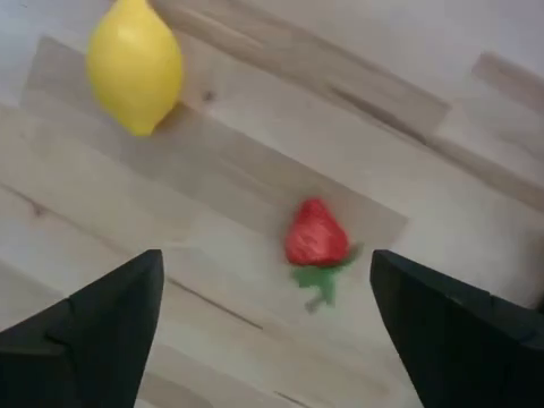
The range from the camera to pixel (508, 296) is 8 in.
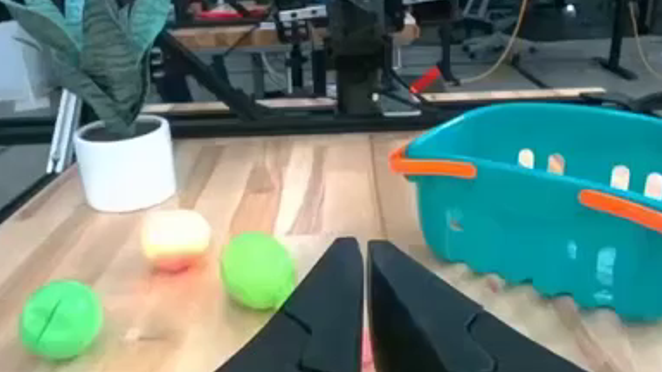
The range from the camera to pixel (119, 166) is 21 in.
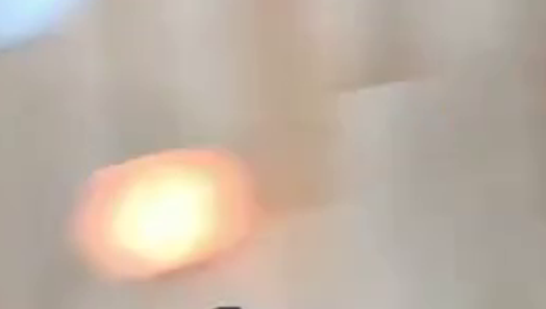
The range from the camera to pixel (519, 199) is 10 in.
